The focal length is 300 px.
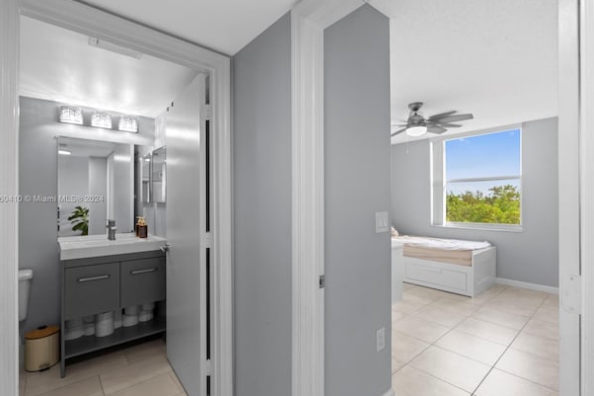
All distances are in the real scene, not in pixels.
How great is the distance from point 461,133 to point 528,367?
380 centimetres

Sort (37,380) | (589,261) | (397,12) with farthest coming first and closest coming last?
(37,380) > (397,12) > (589,261)

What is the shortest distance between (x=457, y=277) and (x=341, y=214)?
3.39 meters

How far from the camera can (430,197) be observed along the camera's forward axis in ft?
18.0

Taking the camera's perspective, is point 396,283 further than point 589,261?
Yes

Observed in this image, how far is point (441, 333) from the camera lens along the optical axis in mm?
2973

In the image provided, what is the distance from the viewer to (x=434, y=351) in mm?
2624

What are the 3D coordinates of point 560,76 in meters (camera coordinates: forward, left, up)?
(0.71, -0.62, 0.29)

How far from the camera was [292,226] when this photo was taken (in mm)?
1431

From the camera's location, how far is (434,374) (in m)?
2.28

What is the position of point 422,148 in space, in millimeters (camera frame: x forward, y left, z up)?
(5593, -2338, 918)

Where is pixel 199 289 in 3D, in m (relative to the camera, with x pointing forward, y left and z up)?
(1.90, 0.63, -0.59)

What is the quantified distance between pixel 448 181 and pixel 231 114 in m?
4.70

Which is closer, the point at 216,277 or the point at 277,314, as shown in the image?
the point at 277,314

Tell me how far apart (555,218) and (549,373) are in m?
2.77

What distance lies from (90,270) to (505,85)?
4.21m

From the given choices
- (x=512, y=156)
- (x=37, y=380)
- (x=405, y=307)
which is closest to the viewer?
(x=37, y=380)

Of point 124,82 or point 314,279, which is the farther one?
point 124,82

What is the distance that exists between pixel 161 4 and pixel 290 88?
72 centimetres

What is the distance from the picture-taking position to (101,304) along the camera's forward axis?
2.45m

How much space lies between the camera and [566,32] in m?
0.71

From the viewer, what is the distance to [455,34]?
206 cm

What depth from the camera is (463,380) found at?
221cm
